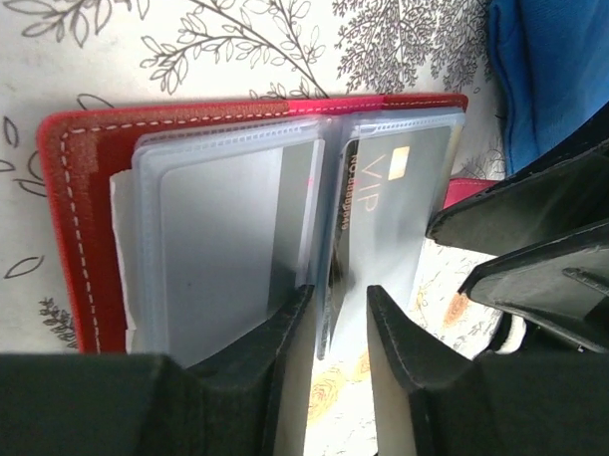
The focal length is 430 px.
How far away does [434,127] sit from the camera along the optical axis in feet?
0.531

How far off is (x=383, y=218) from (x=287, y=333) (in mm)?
81

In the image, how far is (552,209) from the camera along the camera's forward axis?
17.6cm

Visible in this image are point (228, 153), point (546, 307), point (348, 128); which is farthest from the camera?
point (546, 307)

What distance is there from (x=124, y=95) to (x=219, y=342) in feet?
0.239

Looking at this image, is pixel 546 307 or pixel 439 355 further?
pixel 546 307

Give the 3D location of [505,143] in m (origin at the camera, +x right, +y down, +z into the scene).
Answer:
(0.111, -0.046, 0.226)

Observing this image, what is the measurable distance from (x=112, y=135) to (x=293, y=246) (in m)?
0.064

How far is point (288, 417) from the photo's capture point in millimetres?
78

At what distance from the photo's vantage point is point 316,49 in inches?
4.62

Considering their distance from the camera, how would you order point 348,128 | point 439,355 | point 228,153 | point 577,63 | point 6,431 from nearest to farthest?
point 6,431 < point 439,355 < point 228,153 < point 348,128 < point 577,63

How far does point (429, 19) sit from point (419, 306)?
0.159 meters

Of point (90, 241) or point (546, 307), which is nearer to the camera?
point (90, 241)

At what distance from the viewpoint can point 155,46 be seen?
8.9cm

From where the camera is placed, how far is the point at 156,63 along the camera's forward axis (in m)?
0.091

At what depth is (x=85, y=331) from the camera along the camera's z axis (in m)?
0.102

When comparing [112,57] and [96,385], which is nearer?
[96,385]

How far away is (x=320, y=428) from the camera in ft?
0.723

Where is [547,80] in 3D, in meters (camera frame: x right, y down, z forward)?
(0.111, -0.068, 0.186)

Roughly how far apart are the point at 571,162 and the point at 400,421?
5.88 inches

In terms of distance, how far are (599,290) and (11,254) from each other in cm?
17.4

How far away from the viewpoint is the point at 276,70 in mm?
111

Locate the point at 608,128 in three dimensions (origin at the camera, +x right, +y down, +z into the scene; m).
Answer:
(0.127, -0.041, 0.166)
